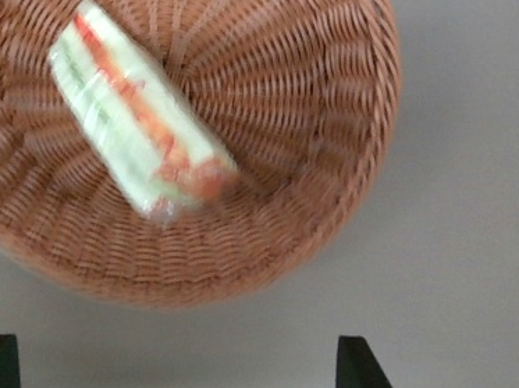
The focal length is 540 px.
**Looking at this photo, which direction (right or left) should the gripper shift to line up with the sandwich near (142,127)?**
left

**Is 20 cm forward too far, in the sense that the gripper's fingertips would go past the sandwich near (142,127)? Answer yes or no.**
yes

